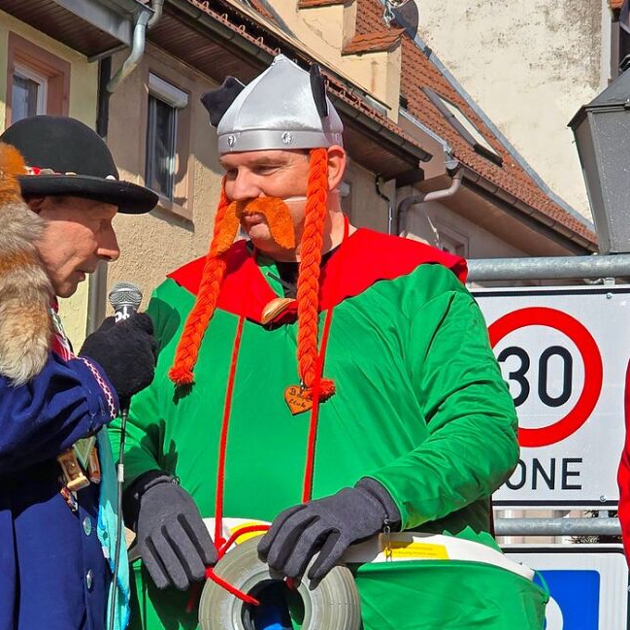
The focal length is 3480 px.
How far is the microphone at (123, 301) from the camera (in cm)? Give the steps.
Opposite edges: (125, 282), (125, 319)
Actual size parallel to the image plane ≈ 7.3 cm
Size in pixels = 319 - 282 = 37 px
Depth = focal length * actual size / size in pixels = 3480 * 7.3 / 37 = 686.6 cm
